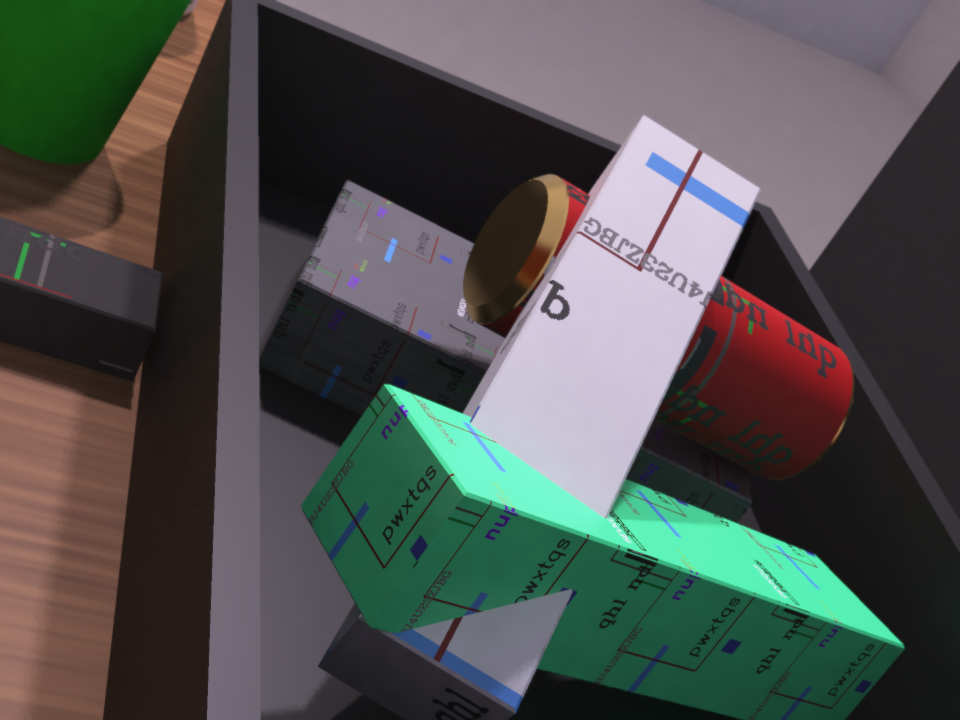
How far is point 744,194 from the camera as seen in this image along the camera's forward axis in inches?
16.57

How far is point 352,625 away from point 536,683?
0.348ft

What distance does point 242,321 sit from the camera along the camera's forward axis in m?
0.358

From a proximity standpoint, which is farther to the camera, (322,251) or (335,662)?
(322,251)

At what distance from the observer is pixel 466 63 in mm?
2812

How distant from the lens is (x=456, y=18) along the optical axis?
301.3 centimetres

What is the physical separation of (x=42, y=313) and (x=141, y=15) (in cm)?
12.7

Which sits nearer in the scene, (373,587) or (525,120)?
(373,587)

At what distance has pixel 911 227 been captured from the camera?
857mm

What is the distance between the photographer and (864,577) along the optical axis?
0.485 metres

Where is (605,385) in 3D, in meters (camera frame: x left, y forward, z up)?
(-0.034, 0.372, -0.007)

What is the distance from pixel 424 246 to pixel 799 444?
155mm

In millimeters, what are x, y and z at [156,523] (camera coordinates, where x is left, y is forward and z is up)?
(81, 348, -41)

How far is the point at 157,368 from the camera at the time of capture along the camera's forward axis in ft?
1.381

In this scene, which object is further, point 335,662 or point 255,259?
point 255,259

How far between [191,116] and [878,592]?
30.6cm

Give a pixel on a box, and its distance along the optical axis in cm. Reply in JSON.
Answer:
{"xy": [571, 405], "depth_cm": 36.5}

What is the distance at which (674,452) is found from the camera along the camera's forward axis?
0.483 meters
